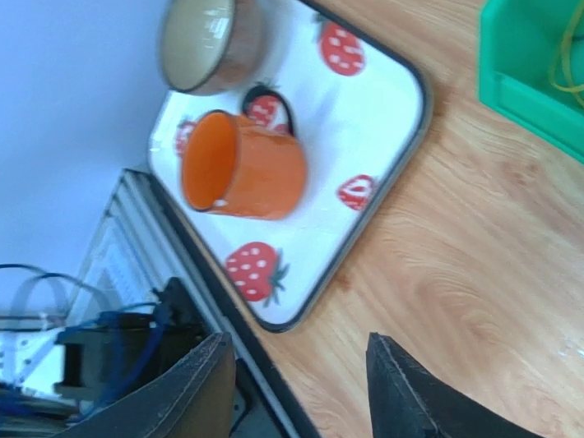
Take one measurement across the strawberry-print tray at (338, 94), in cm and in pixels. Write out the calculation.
Actual size ≈ 26.9 cm
Opposite edges: (208, 247), (355, 28)
Size in pixels = √((355 − 208)² + (247 − 28)²) = 264 px
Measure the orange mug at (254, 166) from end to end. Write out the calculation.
Actual size ≈ 11.5 cm
Opposite edges: (182, 157), (306, 173)
Size in pixels = √((306 − 182)² + (173 − 157)²) = 125 px
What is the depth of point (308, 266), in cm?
48.5
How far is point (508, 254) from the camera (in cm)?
36.0
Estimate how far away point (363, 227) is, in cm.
43.4
